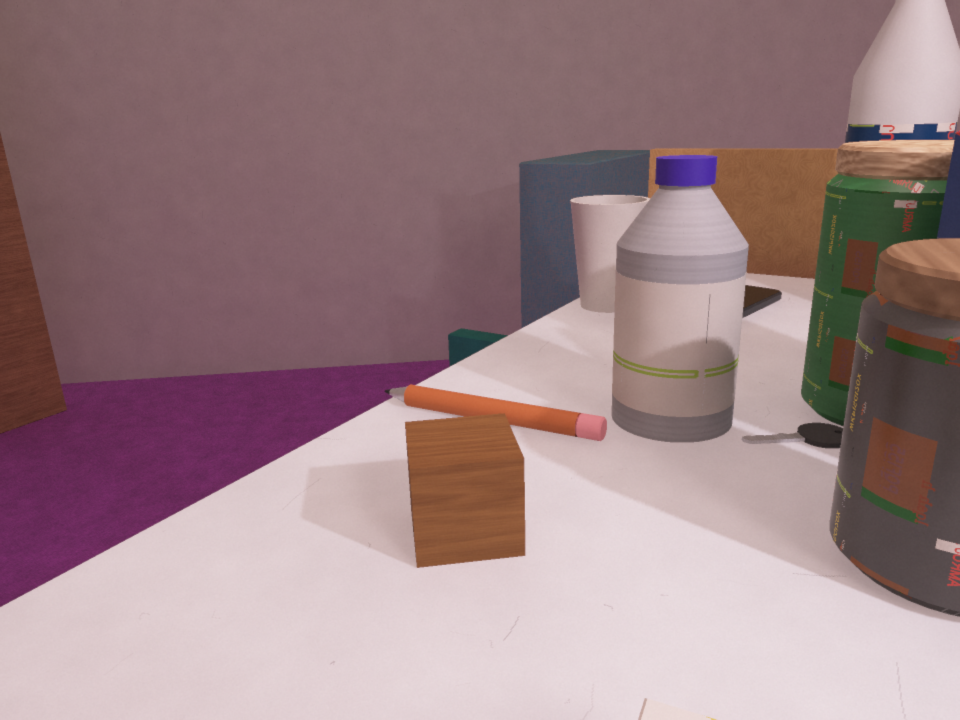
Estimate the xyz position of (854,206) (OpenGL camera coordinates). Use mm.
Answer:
(187, 77, -359)

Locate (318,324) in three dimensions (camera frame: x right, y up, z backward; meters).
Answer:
(-0.685, 0.151, -3.049)

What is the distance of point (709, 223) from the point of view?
0.35 meters

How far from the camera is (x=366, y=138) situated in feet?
9.27

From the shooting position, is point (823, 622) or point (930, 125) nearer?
point (823, 622)

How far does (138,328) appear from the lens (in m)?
2.98

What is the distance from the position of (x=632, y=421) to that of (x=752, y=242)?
473 mm

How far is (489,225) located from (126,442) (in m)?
1.59

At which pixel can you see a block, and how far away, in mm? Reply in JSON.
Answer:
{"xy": [465, 489], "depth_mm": 277}

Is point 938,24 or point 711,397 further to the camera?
point 938,24

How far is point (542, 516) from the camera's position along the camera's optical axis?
0.32 meters

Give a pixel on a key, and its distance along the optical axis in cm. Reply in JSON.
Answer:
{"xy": [804, 434], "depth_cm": 38.0}

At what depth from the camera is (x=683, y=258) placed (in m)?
0.35

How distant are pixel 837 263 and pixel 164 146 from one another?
9.424ft

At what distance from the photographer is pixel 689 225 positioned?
0.35m

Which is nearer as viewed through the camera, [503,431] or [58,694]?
[58,694]

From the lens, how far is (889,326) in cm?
23.9

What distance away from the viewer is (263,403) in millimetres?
2743

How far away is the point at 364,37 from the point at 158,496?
1.80 meters
